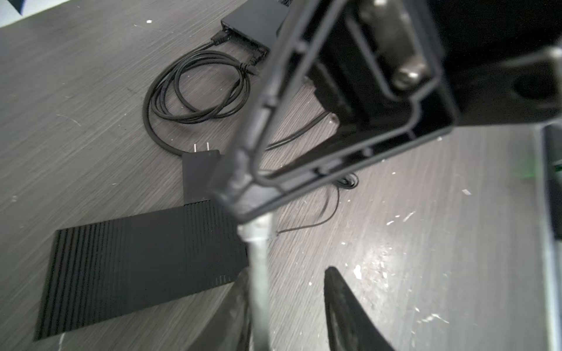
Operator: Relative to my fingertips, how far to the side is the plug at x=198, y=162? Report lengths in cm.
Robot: Estimate: 8.4 cm left.
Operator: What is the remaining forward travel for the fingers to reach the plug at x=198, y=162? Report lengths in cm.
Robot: 11.1 cm along the approach axis.
